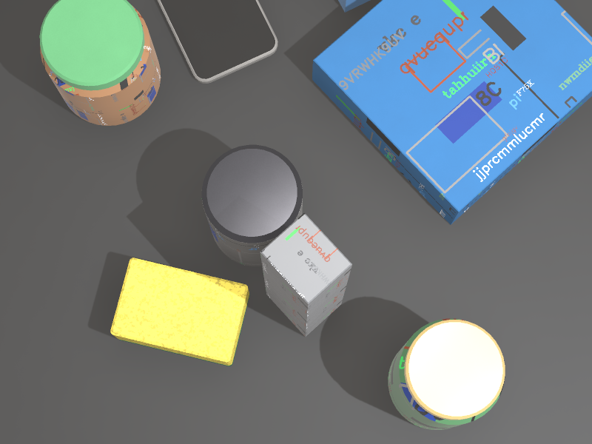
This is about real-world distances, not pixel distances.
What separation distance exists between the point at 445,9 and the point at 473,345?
0.948ft

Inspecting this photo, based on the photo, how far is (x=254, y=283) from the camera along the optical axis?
0.987 metres

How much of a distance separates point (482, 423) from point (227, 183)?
28.2 cm

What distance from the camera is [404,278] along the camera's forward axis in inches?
38.90

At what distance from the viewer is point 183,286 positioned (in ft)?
3.101

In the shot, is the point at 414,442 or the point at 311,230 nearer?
the point at 311,230

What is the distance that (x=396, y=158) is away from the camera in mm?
984

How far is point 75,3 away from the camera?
92.6 cm

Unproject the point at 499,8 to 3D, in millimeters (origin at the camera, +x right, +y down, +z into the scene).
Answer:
(163, -171, 981)

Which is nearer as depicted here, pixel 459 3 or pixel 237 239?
pixel 237 239

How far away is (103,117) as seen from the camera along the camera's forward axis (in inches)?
38.71

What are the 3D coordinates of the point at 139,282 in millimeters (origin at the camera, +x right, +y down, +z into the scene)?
(-121, 47, 946)

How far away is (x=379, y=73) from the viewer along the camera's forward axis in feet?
3.181

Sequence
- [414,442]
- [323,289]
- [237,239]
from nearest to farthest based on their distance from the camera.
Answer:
[323,289] → [237,239] → [414,442]

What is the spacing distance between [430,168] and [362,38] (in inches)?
4.69

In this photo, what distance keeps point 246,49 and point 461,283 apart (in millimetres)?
262

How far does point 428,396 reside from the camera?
840 mm

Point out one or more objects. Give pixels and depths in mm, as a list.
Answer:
- jar (447, 374): 843 mm
